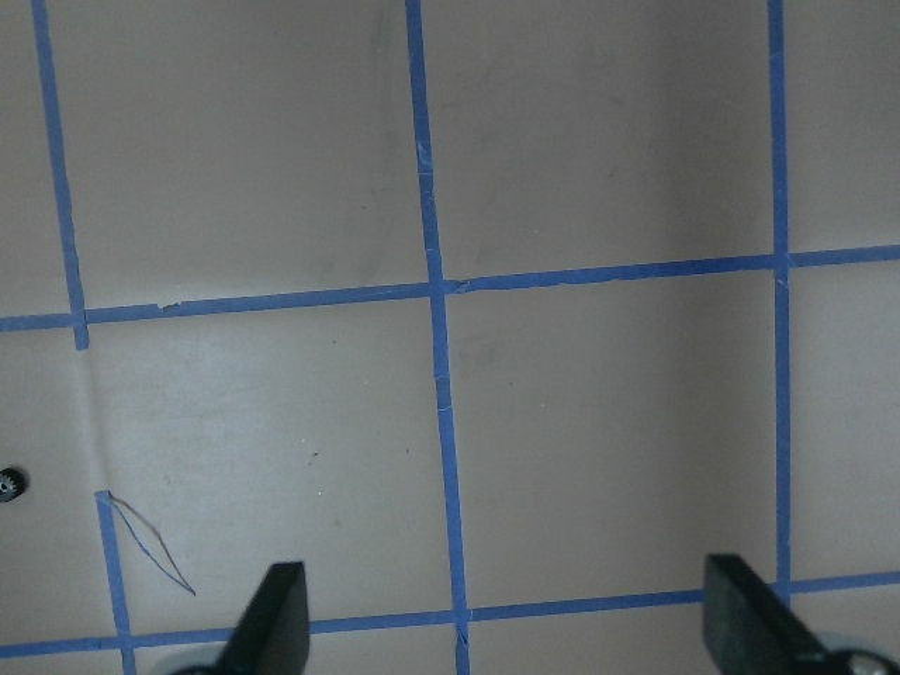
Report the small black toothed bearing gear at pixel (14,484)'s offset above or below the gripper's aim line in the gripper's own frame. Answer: 7.8 cm down.
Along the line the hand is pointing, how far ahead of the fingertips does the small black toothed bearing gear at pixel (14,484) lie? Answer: 28.8 cm.
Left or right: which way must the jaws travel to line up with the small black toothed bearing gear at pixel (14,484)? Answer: Left.
